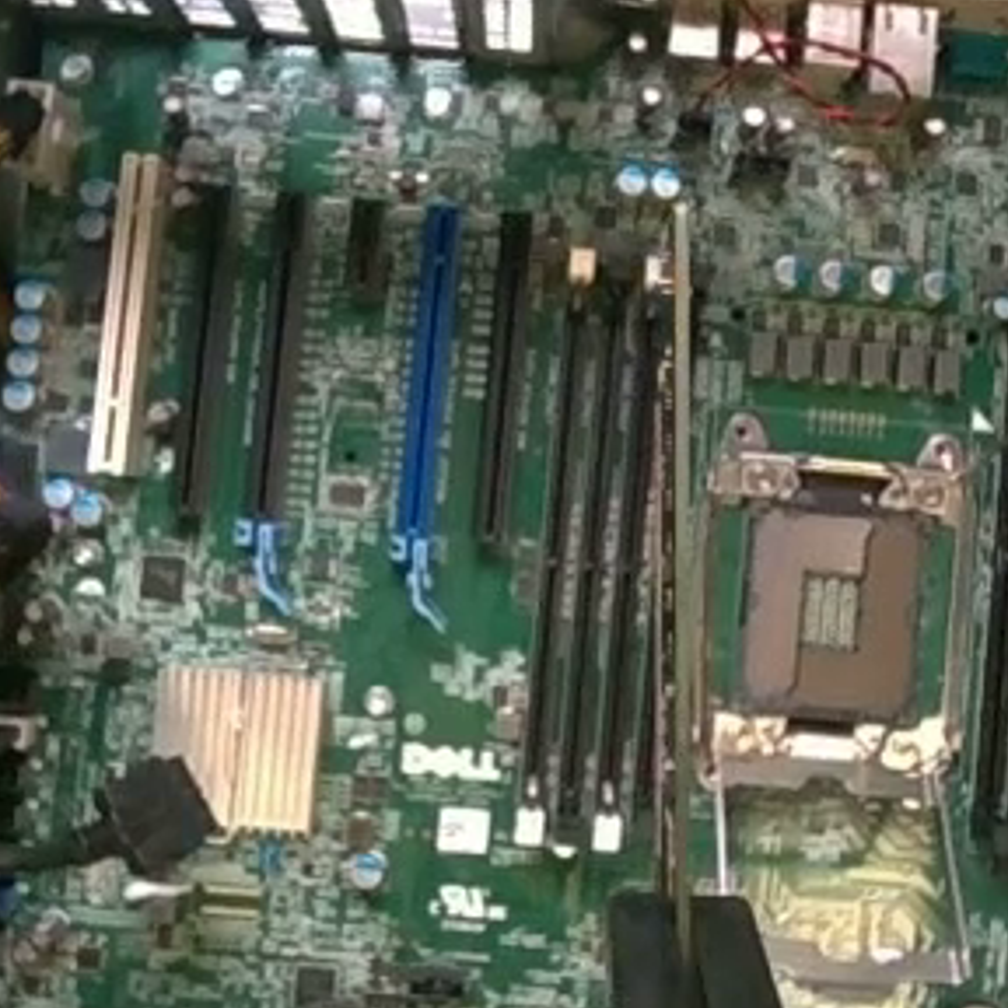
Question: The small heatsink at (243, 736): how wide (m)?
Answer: roughly 0.042 m

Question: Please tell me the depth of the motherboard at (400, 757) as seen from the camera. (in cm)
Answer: It's roughly 37.5 cm from the lens.

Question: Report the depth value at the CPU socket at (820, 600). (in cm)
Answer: 38.0 cm or so.

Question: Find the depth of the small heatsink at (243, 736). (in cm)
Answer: The small heatsink at (243, 736) sits about 36.3 cm away.

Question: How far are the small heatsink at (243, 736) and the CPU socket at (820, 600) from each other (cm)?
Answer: It's about 16.0 cm.

